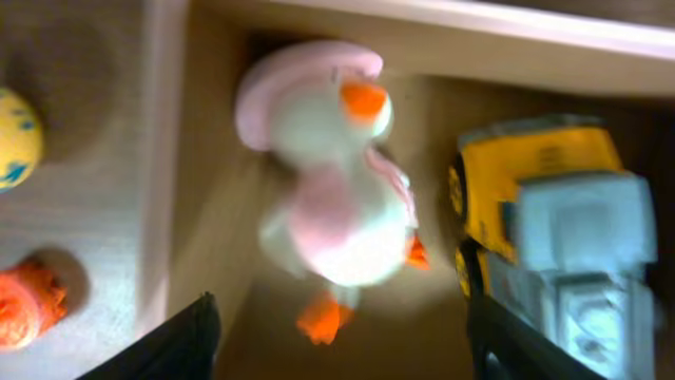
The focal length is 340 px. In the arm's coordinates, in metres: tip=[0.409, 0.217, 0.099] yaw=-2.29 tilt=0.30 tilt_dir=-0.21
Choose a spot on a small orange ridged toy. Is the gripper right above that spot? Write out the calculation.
Small orange ridged toy: pixel (32, 293)
Spot straight below the gripper: (351, 254)
Error right in the image ≈ -0.211 m
Error up in the image ≈ -0.055 m
Image right, in the arm's axes = (cos(yaw), sin(yaw)) = (cos(-2.29), sin(-2.29)) = (-0.659, -0.752)
Image up, in the arm's axes = (-sin(yaw), cos(yaw)) = (0.752, -0.659)
Move = error right × image right + error up × image up = -0.211 × (-0.659, -0.752) + (-0.055) × (0.752, -0.659) = (0.098, 0.195) m
Goal = tip + move = (0.409, 0.217) + (0.098, 0.195) = (0.507, 0.412) m
Length of the move = √(0.098² + 0.195²) = 0.218 m
Lined up (within 0.02 m)? 0.218 ≥ 0.02, so no
